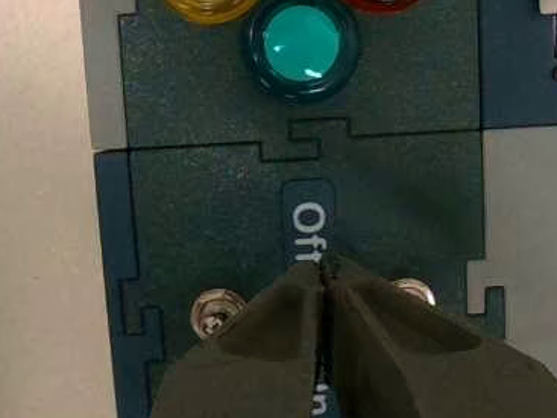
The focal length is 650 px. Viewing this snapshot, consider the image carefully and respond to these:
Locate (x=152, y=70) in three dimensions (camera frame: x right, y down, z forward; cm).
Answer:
(-3.5, -3.9, 17.9)

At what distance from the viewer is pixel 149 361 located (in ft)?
0.633

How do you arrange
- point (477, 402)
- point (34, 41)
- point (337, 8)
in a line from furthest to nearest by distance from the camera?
point (34, 41), point (337, 8), point (477, 402)

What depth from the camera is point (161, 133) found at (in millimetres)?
181

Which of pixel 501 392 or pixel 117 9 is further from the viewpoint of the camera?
pixel 117 9

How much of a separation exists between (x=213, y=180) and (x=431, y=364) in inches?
4.26

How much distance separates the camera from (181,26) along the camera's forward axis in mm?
177

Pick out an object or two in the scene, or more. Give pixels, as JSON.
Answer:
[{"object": "twin toggle", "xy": [415, 292]}]

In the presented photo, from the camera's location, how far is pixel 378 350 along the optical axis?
9.3cm

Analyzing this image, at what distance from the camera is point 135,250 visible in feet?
0.614

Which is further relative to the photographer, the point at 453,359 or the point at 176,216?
the point at 176,216

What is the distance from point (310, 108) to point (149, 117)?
4.5 cm

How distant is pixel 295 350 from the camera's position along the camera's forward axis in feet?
0.302

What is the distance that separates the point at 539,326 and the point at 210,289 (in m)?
0.097

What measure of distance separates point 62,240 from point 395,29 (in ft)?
0.555

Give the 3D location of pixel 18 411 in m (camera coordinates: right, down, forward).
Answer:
(-0.112, 0.087, 0.286)

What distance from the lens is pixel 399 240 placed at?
0.187 m

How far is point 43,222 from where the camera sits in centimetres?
27.2
